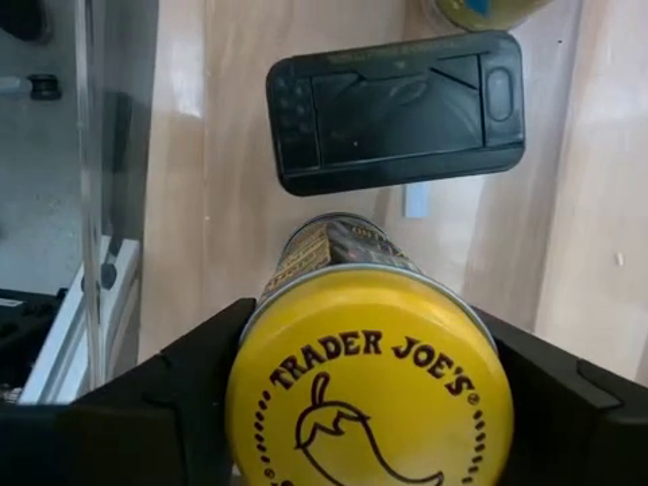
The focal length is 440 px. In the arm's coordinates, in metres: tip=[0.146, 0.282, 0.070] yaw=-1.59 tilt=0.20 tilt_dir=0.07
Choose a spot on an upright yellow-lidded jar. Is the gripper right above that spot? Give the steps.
Upright yellow-lidded jar: at (369, 392)
Going straight down, the gripper lands at: (356, 319)
Error right in the picture ≈ -0.001 m
Error up in the picture ≈ 0.002 m
Picture right, in the arm's axes = (cos(yaw), sin(yaw)) = (cos(-1.59), sin(-1.59)) = (-0.019, -1.000)
Picture up, in the arm's axes = (-sin(yaw), cos(yaw)) = (1.000, -0.019)
Move = error right · picture right + error up · picture up = -0.001 · (-0.019, -1.000) + 0.002 · (1.000, -0.019) = (0.002, 0.001) m
New position = tip + move = (0.146, 0.282) + (0.002, 0.001) = (0.148, 0.283) m
Length of the move = √(0.002² + 0.001²) = 0.002 m
Lined up (within 0.02 m)? 0.002 < 0.02, so yes
